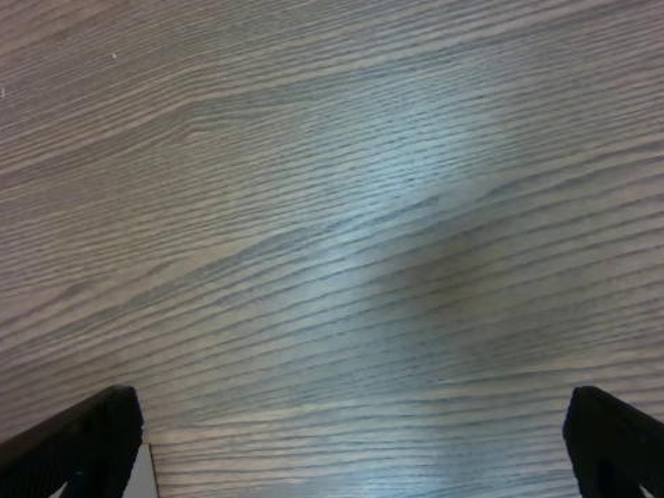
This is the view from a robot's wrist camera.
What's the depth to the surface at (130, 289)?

The depth is 0.330 m.

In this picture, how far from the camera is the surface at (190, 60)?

Its depth is about 0.304 m.

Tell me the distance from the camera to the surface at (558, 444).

About 0.280 m from the camera.

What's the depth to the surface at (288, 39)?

It's 0.290 m away.

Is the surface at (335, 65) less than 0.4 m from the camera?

yes

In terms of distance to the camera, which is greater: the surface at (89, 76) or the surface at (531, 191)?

The more distant is the surface at (89, 76).

